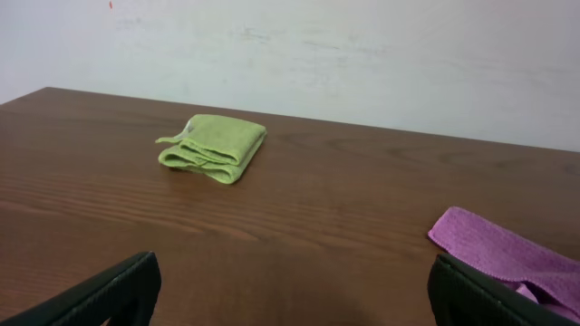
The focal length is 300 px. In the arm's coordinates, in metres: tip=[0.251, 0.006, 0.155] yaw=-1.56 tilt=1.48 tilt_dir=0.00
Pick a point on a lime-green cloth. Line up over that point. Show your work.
Lime-green cloth: at (218, 141)
Spot straight below the gripper: below the picture
Gap right in the picture ≈ -0.094 m
Gap up in the picture ≈ 0.312 m
Picture right, in the arm's axes = (cos(yaw), sin(yaw)) = (cos(-1.56), sin(-1.56)) = (0.011, -1.000)
Picture up, in the arm's axes = (-sin(yaw), cos(yaw)) = (1.000, 0.011)
Move = gap right * picture right + gap up * picture up = -0.094 * (0.011, -1.000) + 0.312 * (1.000, 0.011) = (0.311, 0.097) m
New position = tip + move = (0.251, 0.006) + (0.311, 0.097) = (0.562, 0.103) m
Distance to move = sqrt(0.311^2 + 0.097^2) = 0.326 m
Lined up to begin with (within 0.02 m)? 0.326 >= 0.02, so no
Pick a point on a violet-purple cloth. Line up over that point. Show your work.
Violet-purple cloth: at (488, 247)
Spot straight below the gripper: below the picture
Gap right in the picture ≈ 0.253 m
Gap up in the picture ≈ 0.181 m
Picture right, in the arm's axes = (cos(yaw), sin(yaw)) = (cos(-1.56), sin(-1.56)) = (0.011, -1.000)
Picture up, in the arm's axes = (-sin(yaw), cos(yaw)) = (1.000, 0.011)
Move = gap right * picture right + gap up * picture up = 0.253 * (0.011, -1.000) + 0.181 * (1.000, 0.011) = (0.184, -0.251) m
New position = tip + move = (0.251, 0.006) + (0.184, -0.251) = (0.435, -0.245) m
Distance to move = sqrt(0.184^2 + (-0.251)^2) = 0.311 m
Lined up to begin with (within 0.02 m)? 0.311 >= 0.02, so no
